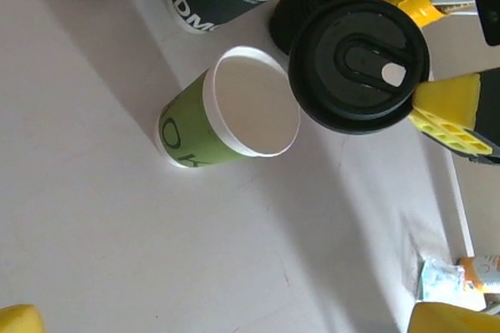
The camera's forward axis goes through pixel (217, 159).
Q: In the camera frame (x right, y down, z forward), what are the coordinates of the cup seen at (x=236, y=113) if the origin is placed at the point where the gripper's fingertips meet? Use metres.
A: (0.012, -0.068, 0.234)
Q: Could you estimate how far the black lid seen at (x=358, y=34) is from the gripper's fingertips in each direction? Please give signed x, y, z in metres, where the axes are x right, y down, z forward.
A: (0.087, -0.113, 0.188)
